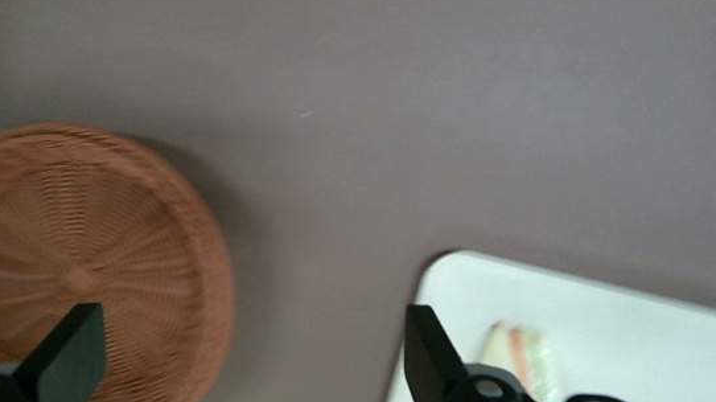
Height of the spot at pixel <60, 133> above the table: 0.055 m.
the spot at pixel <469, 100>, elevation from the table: 0.000 m.
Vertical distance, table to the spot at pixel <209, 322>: 0.041 m.
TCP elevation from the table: 0.304 m.
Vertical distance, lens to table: 0.459 m.
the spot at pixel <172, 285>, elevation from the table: 0.016 m.
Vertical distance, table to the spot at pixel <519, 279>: 0.000 m.
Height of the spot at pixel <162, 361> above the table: 0.020 m.
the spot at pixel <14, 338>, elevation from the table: 0.016 m.
